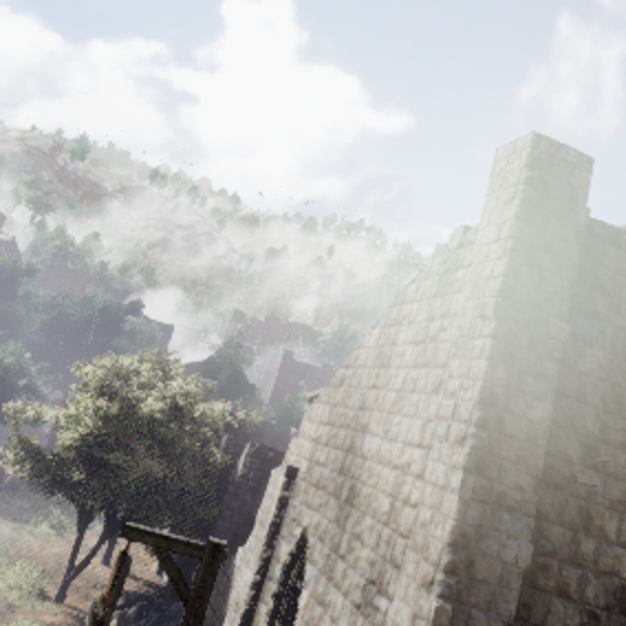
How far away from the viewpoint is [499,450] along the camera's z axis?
10.9 m

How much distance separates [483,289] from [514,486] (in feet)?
9.91

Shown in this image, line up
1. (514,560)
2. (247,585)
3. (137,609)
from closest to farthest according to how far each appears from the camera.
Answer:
(514,560)
(247,585)
(137,609)

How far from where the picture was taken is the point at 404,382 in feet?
48.3

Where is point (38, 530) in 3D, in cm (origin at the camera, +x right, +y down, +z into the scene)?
(-1181, 900, 3523)

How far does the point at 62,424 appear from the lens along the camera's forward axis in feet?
78.9

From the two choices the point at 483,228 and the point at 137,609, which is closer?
the point at 483,228

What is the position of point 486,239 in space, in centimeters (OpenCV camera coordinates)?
(310, -137, 1214)

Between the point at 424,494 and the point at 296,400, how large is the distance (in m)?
35.9

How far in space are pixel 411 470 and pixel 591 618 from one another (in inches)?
141

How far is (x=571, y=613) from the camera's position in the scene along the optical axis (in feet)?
37.7

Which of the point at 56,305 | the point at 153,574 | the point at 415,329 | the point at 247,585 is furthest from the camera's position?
the point at 56,305

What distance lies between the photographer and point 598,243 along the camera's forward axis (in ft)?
39.8

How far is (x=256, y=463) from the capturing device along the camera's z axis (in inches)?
979

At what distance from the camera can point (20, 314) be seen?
63106mm

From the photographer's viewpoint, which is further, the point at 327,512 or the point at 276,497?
the point at 276,497

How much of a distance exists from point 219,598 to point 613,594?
13965 mm

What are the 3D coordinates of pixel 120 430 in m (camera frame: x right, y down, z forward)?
(-6.15, 3.52, 25.30)

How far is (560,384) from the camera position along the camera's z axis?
462 inches

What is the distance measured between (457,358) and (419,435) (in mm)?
1985

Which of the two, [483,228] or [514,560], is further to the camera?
[483,228]

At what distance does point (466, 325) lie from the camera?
12.0 m

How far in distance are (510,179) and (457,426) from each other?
13.8 feet
